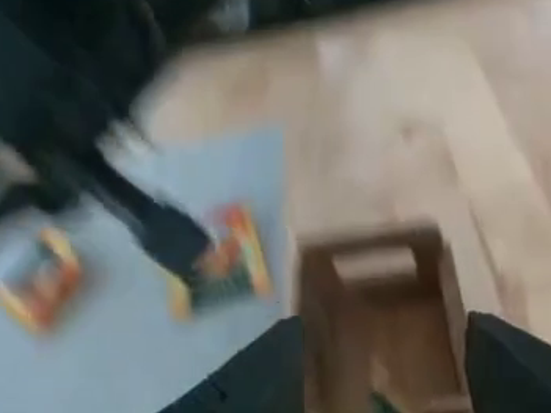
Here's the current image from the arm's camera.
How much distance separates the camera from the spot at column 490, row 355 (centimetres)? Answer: Around 8.4 centimetres.
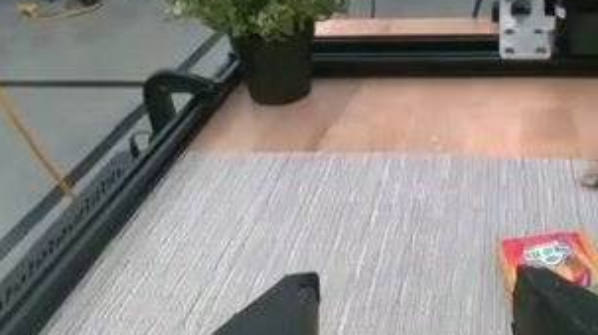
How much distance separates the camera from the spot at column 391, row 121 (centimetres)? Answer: Around 59.2 centimetres.
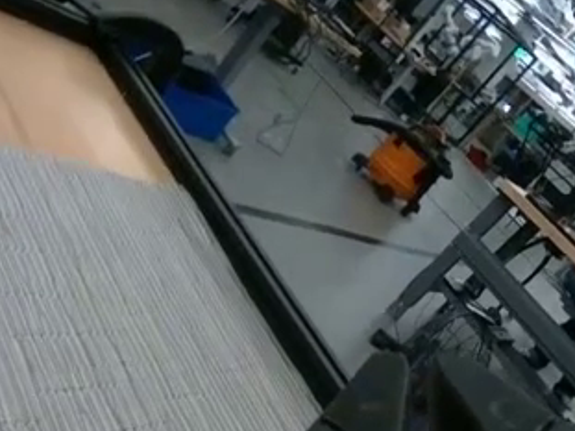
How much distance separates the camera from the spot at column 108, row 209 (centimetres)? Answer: Around 38.9 centimetres.
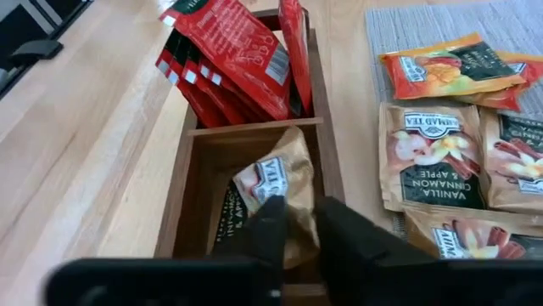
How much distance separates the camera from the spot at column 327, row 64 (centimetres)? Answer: Around 23.2 centimetres.
